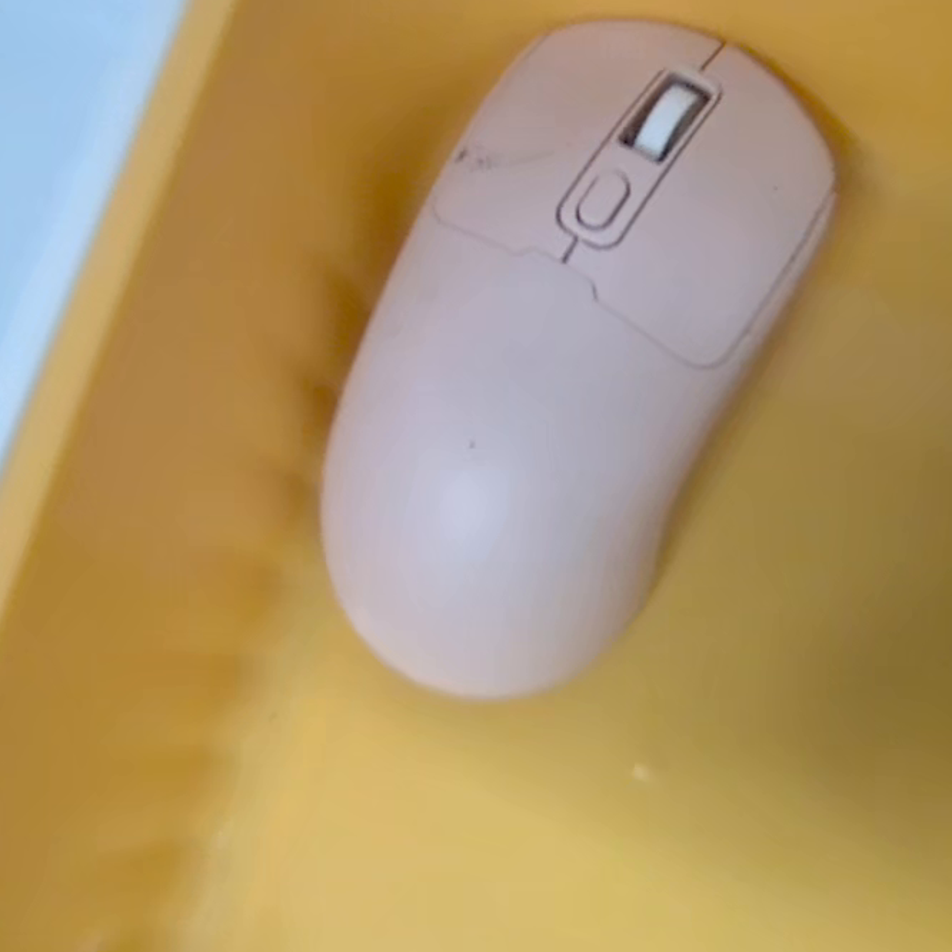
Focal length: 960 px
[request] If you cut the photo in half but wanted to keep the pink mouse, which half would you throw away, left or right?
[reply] left
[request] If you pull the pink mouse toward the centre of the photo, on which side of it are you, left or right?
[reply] left
